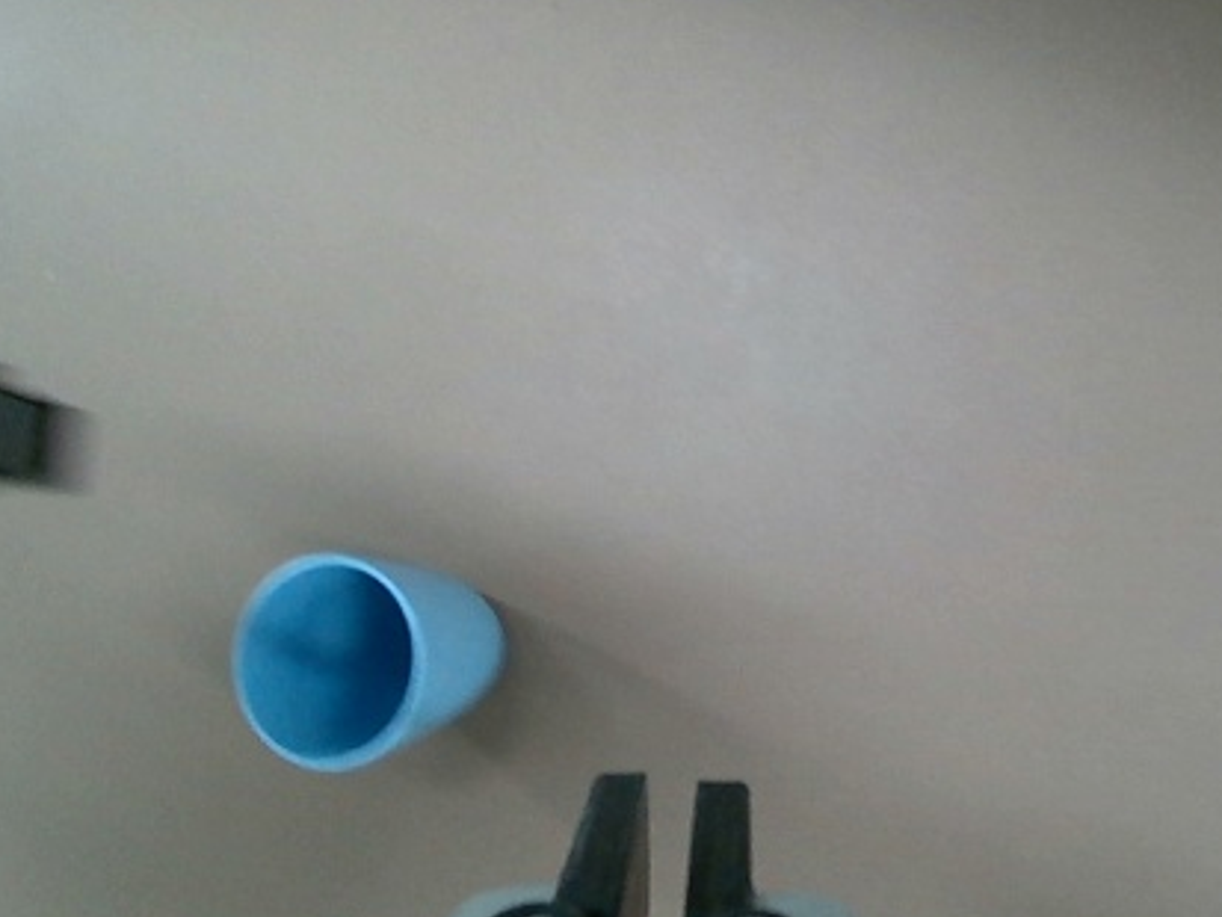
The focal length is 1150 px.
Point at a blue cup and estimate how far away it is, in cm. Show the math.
Position in the image: (362, 652)
Edge pixels: (235, 662), (501, 662)
Size in the image = 501 − 235 = 266 px
True size ≈ 10.8 cm
Distance = focal length × true size / size in the image = 1150 × 10.8 / 266 = 46.7 cm
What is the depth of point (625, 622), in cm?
51.3
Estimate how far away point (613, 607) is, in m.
0.514
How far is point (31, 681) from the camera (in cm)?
56.8
